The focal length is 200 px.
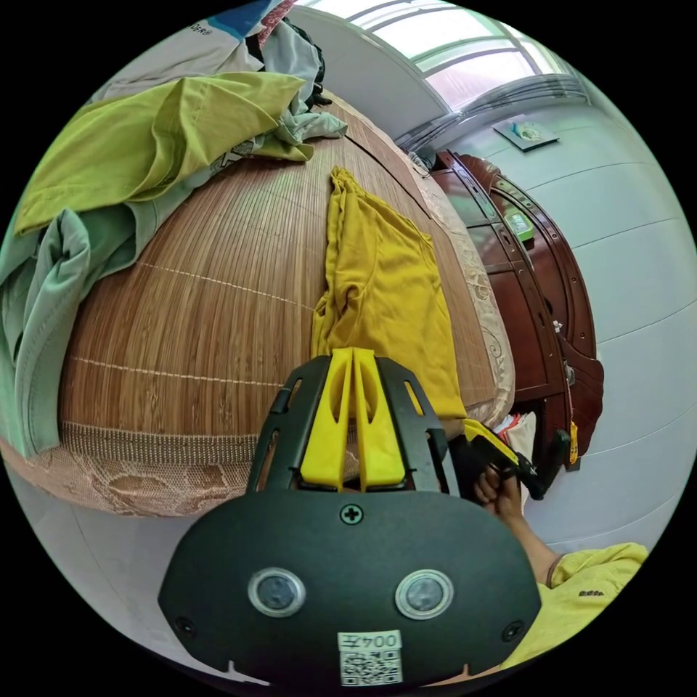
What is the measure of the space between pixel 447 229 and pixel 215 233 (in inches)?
46.25

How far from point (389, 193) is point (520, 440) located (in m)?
1.024

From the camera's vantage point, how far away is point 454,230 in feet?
3.157

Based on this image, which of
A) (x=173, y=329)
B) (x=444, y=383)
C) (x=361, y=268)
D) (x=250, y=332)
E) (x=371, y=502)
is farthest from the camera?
(x=444, y=383)

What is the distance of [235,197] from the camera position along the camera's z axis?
15.6 centimetres

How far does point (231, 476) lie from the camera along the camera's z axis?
10.9cm

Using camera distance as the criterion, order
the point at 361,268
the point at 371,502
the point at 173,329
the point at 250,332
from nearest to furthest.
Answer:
1. the point at 371,502
2. the point at 173,329
3. the point at 250,332
4. the point at 361,268

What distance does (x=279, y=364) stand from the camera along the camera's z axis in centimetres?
15.2

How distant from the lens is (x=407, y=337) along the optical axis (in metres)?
0.269

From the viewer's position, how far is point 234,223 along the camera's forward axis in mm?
151

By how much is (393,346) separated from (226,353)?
17.9cm

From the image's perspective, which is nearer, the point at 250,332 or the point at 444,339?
the point at 250,332

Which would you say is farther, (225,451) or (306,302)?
(306,302)

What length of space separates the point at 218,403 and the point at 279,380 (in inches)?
1.91

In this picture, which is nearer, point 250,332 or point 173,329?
point 173,329

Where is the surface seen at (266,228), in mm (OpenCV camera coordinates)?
(-89, -131, 176)

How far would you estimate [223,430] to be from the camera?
111 millimetres

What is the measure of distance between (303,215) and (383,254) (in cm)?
12.8

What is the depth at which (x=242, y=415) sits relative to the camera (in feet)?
0.402

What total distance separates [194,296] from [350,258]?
0.164 m

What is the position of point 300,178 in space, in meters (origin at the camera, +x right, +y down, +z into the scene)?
(-0.080, -0.270, 0.235)

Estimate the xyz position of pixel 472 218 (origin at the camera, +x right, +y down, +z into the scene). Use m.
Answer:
(0.786, -0.900, 1.030)

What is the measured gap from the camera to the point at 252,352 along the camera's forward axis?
0.139 m
